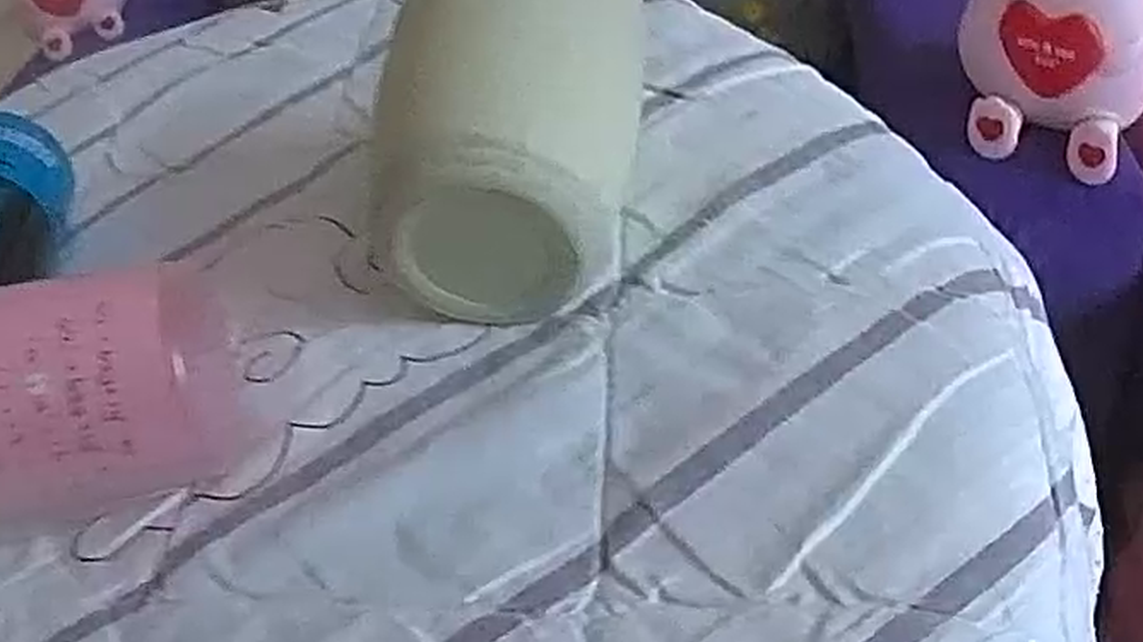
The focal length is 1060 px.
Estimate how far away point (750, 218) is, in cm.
27.5
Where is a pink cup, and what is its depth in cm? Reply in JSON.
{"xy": [71, 396], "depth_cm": 23.5}
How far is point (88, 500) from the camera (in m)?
0.26
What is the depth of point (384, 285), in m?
0.30
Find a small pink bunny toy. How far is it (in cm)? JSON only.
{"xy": [1058, 33], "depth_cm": 42.2}
